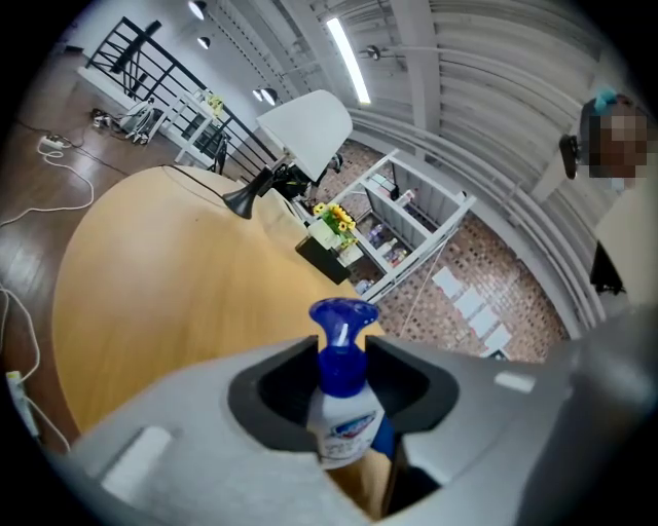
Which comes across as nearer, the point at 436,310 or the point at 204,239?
the point at 204,239

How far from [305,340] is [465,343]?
74.69 inches

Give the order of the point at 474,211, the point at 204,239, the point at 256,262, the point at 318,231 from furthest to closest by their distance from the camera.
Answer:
1. the point at 474,211
2. the point at 318,231
3. the point at 256,262
4. the point at 204,239

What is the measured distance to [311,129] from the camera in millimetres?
262

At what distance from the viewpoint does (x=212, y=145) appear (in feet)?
5.848

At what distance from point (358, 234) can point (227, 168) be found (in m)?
2.372

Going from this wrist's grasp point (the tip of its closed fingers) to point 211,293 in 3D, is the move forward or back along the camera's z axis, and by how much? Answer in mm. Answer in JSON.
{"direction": "forward", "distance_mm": 44}

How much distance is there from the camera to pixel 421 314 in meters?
1.446

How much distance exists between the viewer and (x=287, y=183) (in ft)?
5.106

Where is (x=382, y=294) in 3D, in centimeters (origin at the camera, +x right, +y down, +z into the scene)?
(50.4, 36.9, 161.4)

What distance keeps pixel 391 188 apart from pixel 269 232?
1.284 m

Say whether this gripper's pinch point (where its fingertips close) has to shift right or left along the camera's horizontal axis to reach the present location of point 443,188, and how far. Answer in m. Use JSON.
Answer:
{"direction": "right", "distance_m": 0.905}

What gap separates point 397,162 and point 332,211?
48.89 inches

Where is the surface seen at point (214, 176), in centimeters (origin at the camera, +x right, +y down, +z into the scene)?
(-36.1, -25.0, 35.7)

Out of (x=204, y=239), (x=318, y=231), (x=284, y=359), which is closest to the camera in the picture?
(x=284, y=359)

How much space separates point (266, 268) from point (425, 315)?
64.68 inches

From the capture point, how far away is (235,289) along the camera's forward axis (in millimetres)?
194

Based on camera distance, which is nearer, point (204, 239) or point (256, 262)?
point (204, 239)

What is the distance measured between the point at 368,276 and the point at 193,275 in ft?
5.637

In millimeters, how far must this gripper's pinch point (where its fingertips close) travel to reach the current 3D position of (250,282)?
191

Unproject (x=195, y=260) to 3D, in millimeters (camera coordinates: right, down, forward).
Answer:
(-181, 0, 161)

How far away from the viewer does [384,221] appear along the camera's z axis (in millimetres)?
1827

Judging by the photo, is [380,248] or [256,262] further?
[380,248]

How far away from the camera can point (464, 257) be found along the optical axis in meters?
1.409

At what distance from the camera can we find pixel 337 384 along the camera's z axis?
0.080 m

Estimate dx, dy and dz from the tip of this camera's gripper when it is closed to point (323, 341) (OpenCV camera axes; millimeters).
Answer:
(-33, 105, 169)

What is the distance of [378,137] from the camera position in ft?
7.443
